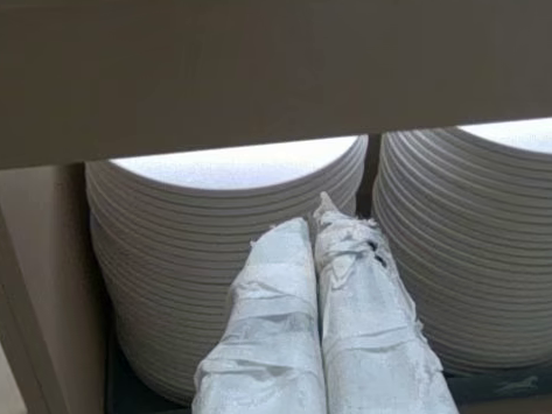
Roughly how far is the point at (335, 78) from the point at (360, 116) in the actual scene?
1) 1.1 in
2) 0.6 in
3) 2.2 in
-> 1
Based on this photo, what's the distance between the point at (529, 281) and the point at (120, 95)?
1) 16.7 in
2) 79.4 in
3) 36.4 in
4) 7.6 in
-> 1
Is the point at (120, 95) at less than 20 in from the camera?
1) No
2) Yes
-> 2
Kindly provide the distance between the point at (79, 285) and the point at (533, 167).
1) 15.1 in
2) 7.1 in
-> 1
What depth would a depth sensor at the camera report for the point at (335, 78)?
1) 3.9 in
2) 15.4 in
3) 7.8 in
4) 30.4 in
-> 2
How far is the point at (360, 116) from where the picture was taken?
1) 16.1 in
2) 30.7 in
3) 8.4 in
4) 58.5 in
-> 1
Which of these is closer to the viewer: the point at (533, 167) or the point at (107, 359)?
1) the point at (107, 359)
2) the point at (533, 167)
-> 2
